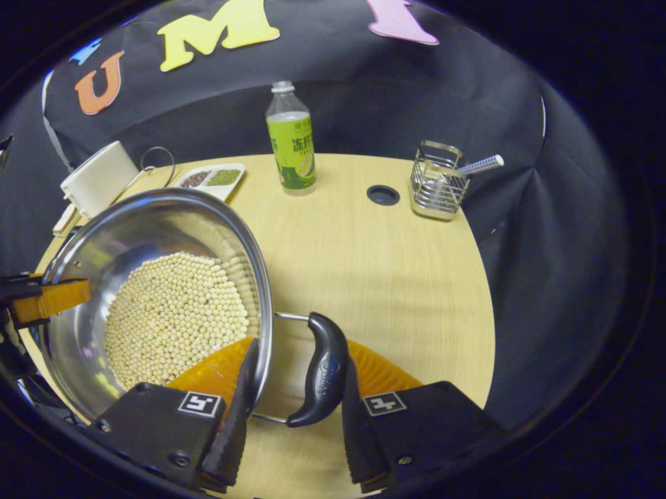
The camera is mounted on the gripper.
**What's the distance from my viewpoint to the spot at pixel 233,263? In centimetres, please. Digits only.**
18.7

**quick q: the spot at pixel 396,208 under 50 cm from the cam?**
Yes

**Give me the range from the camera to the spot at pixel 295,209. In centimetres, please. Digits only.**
34.4

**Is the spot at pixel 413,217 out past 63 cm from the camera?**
No

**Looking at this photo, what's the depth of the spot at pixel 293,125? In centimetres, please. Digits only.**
25.5

